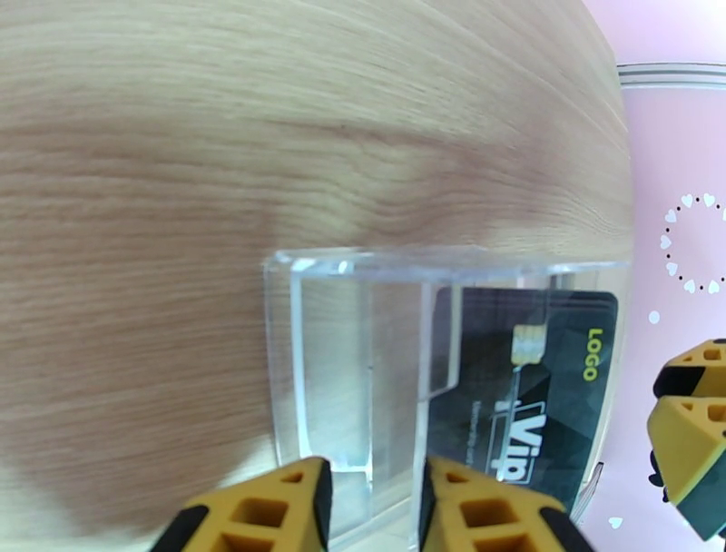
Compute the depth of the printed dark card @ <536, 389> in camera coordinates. ~9.9 cm.
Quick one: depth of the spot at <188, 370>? ~8.2 cm.
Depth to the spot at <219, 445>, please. ~8.9 cm.
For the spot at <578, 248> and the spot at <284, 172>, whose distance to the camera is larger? The spot at <578, 248>.
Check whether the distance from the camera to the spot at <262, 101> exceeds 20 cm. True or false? False.
